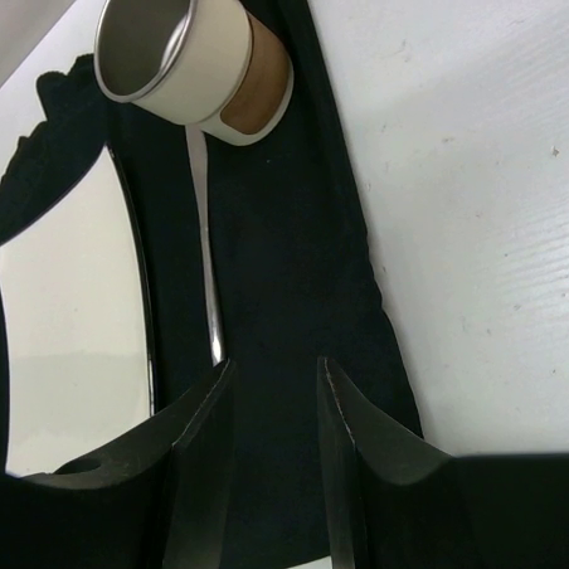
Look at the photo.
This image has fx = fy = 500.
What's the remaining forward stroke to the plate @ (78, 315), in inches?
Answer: 5.9 inches from the fingertips.
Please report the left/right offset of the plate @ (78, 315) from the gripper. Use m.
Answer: Roughly 0.154 meters to the left.
